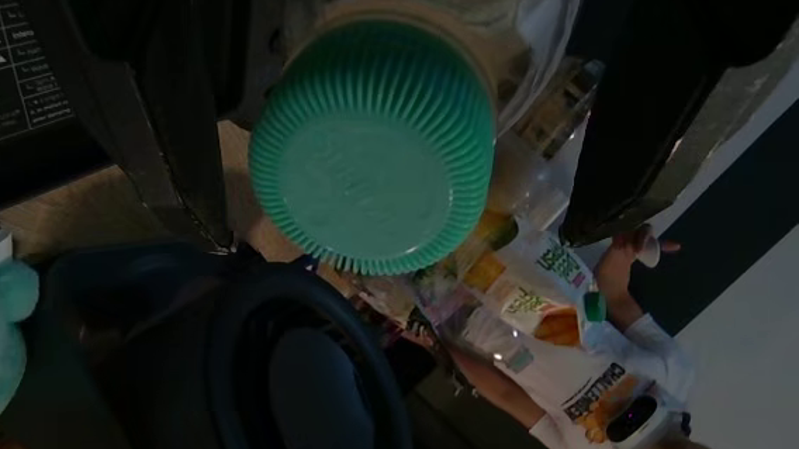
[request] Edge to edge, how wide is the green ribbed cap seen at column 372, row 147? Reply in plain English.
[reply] Around 1.5 inches across.
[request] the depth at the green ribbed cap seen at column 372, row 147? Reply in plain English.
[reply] Roughly 3.3 inches.
